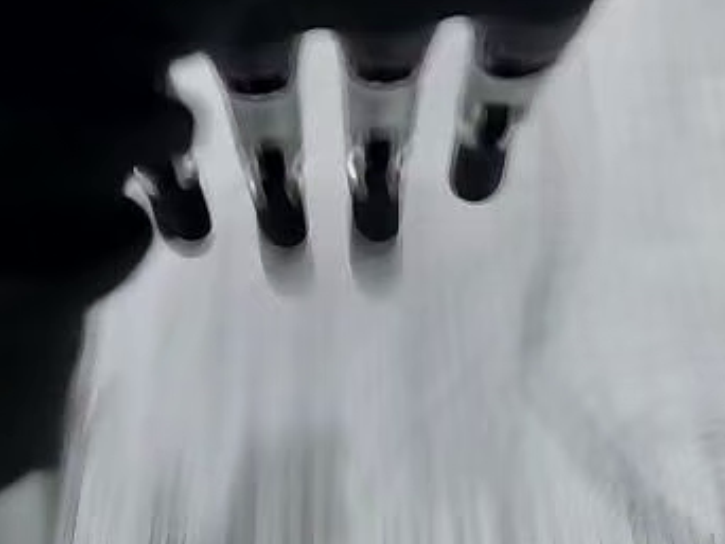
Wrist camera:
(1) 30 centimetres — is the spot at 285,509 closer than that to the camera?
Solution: no
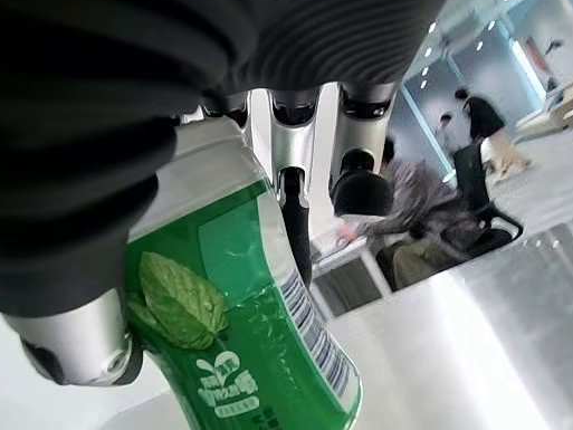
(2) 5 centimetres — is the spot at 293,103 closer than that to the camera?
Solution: no
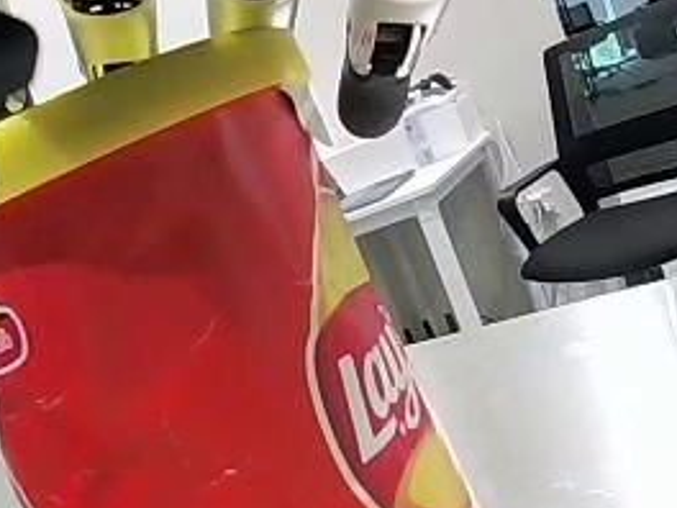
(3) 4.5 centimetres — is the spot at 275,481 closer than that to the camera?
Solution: no
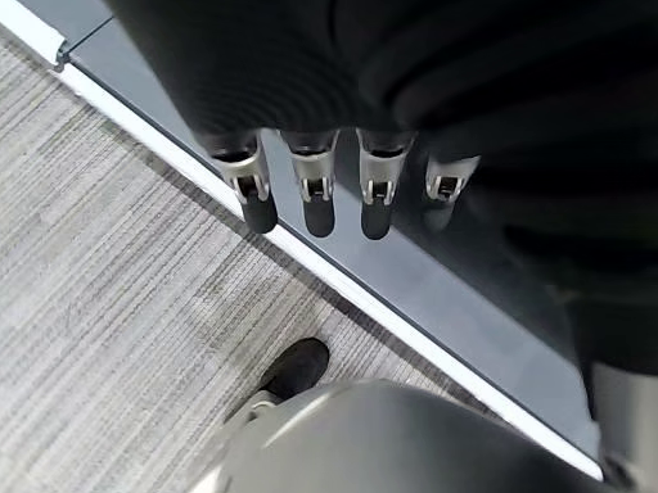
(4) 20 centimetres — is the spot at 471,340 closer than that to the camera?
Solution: no
